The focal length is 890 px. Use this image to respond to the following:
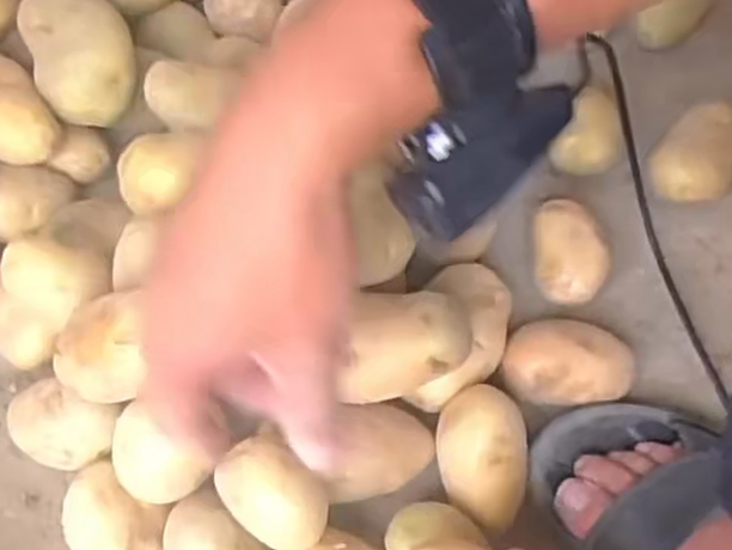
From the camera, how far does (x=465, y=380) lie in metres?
0.507

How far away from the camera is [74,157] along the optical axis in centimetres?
57.5

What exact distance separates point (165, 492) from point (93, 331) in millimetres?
90

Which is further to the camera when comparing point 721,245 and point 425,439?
point 721,245

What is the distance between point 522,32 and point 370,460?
25.9 centimetres

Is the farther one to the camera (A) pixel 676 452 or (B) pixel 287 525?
(A) pixel 676 452

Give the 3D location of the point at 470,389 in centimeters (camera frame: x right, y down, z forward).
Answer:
(5.8, 6.4, 49.9)

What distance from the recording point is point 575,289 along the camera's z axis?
545 mm

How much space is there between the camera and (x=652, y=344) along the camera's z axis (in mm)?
571

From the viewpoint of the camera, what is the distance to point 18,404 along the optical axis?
47.8cm

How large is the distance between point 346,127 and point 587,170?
382mm

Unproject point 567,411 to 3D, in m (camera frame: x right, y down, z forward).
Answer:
(0.118, 0.080, 0.523)

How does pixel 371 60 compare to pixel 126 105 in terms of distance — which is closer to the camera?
pixel 371 60

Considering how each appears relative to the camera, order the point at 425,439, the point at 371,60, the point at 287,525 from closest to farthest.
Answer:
the point at 371,60
the point at 287,525
the point at 425,439

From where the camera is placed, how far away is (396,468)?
0.478 metres

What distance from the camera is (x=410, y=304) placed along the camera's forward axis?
1.537 feet

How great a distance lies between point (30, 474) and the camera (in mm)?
495

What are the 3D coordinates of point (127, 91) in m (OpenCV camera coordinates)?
(-0.154, -0.118, 0.573)

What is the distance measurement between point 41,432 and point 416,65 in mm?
308

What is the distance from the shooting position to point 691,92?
70.6 centimetres

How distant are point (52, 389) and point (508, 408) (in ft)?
0.814

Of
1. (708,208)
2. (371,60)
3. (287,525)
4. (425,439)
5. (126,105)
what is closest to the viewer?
(371,60)

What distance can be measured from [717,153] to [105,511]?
45.4 cm
